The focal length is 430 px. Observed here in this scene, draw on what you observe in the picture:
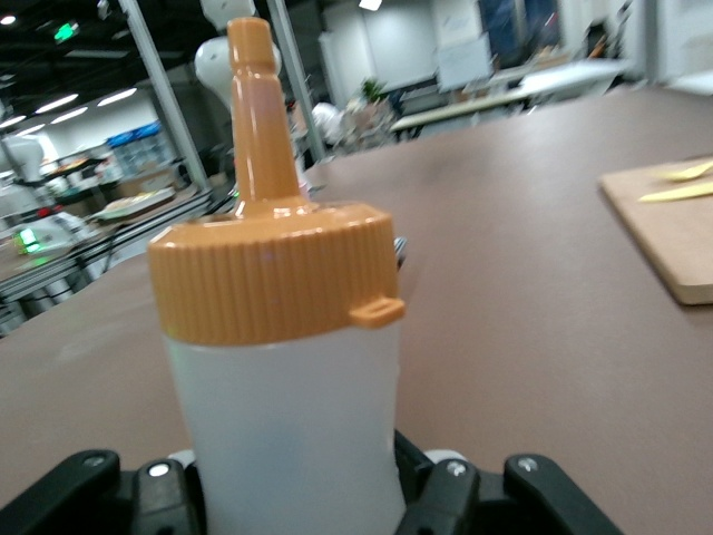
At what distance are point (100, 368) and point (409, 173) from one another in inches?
30.82

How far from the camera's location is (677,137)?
0.71 meters

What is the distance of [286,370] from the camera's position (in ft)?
0.26

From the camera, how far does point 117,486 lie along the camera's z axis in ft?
0.34

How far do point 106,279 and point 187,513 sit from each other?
88.4cm

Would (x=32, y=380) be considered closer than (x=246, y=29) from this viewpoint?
No

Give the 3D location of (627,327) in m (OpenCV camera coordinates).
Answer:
(0.187, 0.040, 0.298)

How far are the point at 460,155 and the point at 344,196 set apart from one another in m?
0.33

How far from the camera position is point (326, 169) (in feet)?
4.82

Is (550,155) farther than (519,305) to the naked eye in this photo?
Yes

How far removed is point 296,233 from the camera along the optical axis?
7.7 centimetres

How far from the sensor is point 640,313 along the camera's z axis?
31.0cm

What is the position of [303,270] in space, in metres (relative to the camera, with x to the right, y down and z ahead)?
(-0.010, 0.000, 0.077)

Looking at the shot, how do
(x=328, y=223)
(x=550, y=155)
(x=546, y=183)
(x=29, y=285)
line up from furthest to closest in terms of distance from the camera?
(x=29, y=285), (x=550, y=155), (x=546, y=183), (x=328, y=223)

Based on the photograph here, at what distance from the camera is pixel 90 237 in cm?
159.6

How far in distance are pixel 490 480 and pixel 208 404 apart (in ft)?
0.23

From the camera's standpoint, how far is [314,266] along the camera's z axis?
77 millimetres

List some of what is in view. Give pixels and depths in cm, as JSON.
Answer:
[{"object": "bottle", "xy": [279, 369], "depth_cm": 7.9}]
